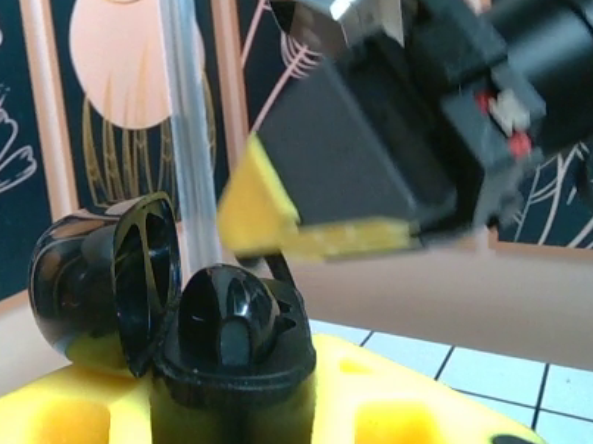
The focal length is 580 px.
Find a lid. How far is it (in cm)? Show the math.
Pixel: (105, 275)
Edges: (105, 209), (105, 371)
Size in pixels = 371 - 209 = 162 px
Actual size ≈ 2.1 cm
Depth = focal length × actual size / size in pixels = 580 × 2.1 / 162 = 7.5 cm
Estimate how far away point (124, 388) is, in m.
0.072
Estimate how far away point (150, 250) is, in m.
0.085
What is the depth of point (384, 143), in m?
0.178
